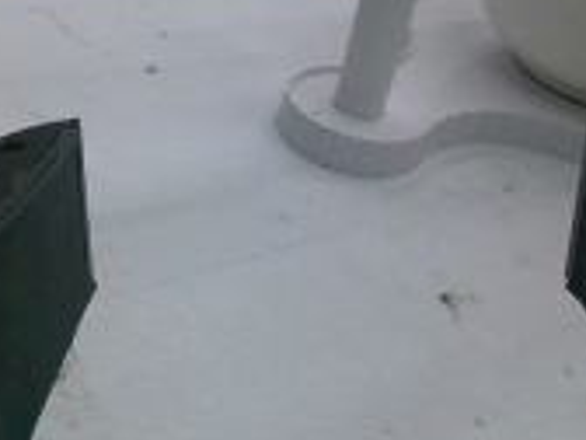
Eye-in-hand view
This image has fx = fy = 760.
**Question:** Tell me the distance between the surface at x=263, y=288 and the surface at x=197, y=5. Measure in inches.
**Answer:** 7.7 inches.

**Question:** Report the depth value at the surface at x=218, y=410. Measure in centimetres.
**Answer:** 18.4 centimetres.

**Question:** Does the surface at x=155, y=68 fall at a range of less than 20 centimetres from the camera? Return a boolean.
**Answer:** False

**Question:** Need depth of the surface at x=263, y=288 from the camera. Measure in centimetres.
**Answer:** 22.0 centimetres.

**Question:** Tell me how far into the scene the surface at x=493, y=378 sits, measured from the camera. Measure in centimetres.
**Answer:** 21.2 centimetres.

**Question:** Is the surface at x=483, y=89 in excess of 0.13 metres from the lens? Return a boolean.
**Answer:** True

